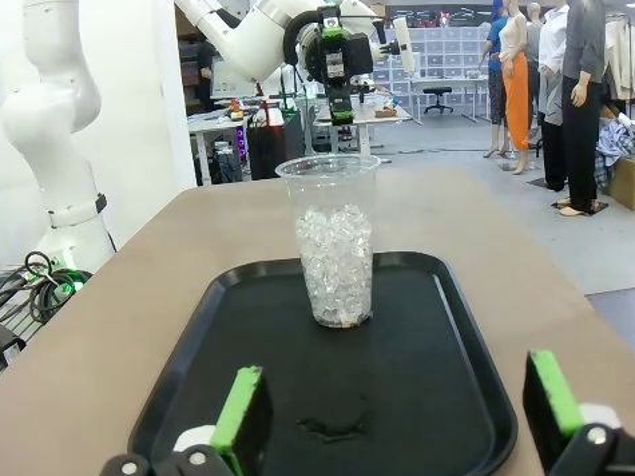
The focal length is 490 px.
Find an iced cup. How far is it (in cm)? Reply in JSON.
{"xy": [330, 189], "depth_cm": 39.0}
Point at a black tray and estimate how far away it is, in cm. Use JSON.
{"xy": [411, 373], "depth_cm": 34.9}
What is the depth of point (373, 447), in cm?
28.2
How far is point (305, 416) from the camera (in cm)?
31.5
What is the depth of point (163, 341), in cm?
42.7
